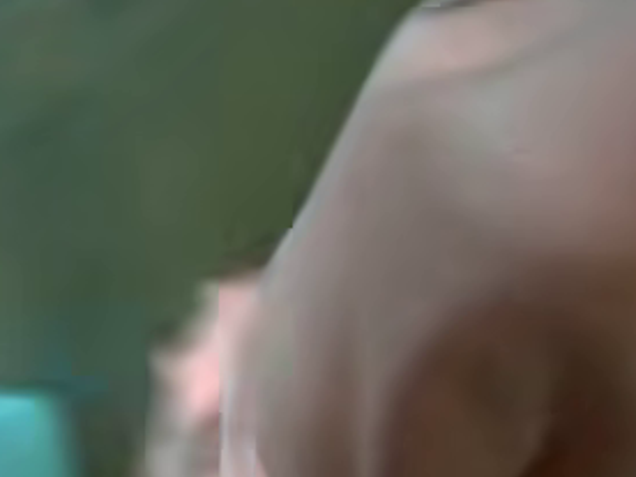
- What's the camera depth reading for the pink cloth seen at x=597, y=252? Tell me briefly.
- Depth: 6.2 inches.
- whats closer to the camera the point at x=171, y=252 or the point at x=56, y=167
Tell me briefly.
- The point at x=171, y=252, it seems.
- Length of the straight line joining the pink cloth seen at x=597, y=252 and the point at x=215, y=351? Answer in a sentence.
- It comes to 5.2 inches.
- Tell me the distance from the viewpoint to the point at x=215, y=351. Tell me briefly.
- About 9.6 inches from the camera.
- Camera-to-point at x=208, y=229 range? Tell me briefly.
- Depth: 10.1 inches.
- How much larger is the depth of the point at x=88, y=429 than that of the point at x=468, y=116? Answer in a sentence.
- My estimate is 3.8 inches.
